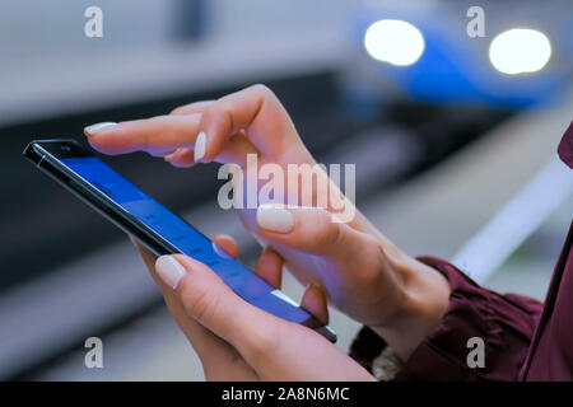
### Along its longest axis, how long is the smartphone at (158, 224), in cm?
Approximately 14.3 centimeters

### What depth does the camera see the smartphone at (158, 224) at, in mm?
Approximately 403 millimeters

